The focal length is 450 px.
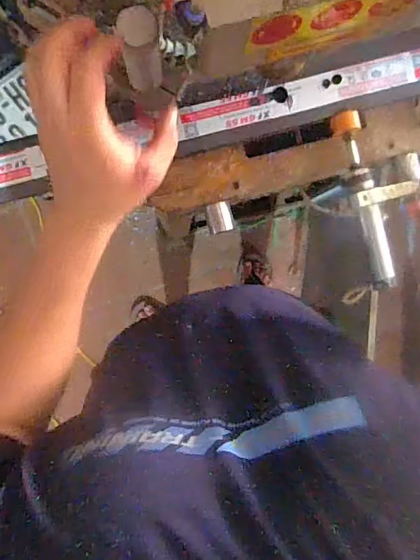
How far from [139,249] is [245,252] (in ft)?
2.81

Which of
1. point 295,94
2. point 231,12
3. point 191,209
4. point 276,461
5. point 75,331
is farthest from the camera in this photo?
point 191,209

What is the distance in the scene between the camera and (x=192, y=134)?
0.64 metres

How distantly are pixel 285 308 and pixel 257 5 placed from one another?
0.886 feet

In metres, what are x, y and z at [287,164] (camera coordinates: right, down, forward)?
(0.123, -0.185, 0.714)

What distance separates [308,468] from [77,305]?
0.28 metres

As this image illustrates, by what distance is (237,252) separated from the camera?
1.52 m

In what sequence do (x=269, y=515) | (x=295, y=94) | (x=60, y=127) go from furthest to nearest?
(x=295, y=94), (x=60, y=127), (x=269, y=515)

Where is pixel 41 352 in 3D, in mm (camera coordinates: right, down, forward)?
(-167, 71, 443)

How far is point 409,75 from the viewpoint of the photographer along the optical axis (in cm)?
64.5

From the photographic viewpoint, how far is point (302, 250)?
1.52 metres

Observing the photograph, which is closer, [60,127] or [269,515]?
[269,515]

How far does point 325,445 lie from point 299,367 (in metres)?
0.08

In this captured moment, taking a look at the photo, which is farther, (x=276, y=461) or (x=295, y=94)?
(x=295, y=94)

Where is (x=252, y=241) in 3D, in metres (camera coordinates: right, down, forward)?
(0.144, -0.128, 1.507)

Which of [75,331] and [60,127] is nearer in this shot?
[60,127]

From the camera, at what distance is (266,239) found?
1.50m

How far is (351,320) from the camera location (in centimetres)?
97.0

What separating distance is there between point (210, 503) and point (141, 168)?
26.2cm

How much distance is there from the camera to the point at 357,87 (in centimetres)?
65.3

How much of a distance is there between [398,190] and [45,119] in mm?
546

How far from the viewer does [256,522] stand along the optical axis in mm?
230

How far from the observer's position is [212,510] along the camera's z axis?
0.24 meters
